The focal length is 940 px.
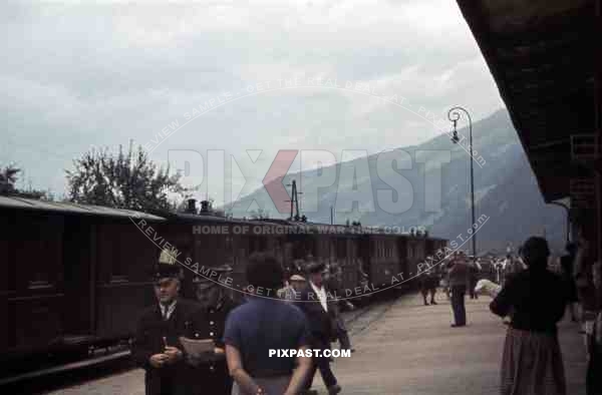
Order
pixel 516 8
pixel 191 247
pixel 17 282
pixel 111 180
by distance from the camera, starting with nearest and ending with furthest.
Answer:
pixel 516 8, pixel 17 282, pixel 191 247, pixel 111 180

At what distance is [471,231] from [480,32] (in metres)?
12.2

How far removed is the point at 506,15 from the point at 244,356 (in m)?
4.36

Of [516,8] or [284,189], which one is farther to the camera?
[284,189]

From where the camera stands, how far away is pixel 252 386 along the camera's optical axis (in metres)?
4.99

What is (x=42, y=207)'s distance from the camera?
1405cm

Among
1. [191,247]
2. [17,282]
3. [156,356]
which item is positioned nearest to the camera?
[156,356]

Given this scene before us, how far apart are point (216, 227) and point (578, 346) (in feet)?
27.8

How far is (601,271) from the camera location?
766cm

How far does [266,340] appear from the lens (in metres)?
5.02

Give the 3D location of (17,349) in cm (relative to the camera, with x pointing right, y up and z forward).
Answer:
(-388, -208, 1282)

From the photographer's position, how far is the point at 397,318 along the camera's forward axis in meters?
27.7

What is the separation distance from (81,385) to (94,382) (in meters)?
0.37

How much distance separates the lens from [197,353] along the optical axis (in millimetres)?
6309

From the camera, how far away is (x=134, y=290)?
17.2 metres

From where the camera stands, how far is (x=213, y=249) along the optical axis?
20500mm

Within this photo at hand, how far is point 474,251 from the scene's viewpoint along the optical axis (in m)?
39.4

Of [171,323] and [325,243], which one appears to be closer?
[171,323]

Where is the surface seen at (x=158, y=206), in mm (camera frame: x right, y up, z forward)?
(-8235, -491, 53906)

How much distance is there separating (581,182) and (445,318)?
36.0 ft

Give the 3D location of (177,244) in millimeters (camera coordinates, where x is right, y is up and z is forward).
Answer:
(-2600, -979, 19641)

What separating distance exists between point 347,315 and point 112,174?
2980 cm

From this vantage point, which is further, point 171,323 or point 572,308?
point 572,308
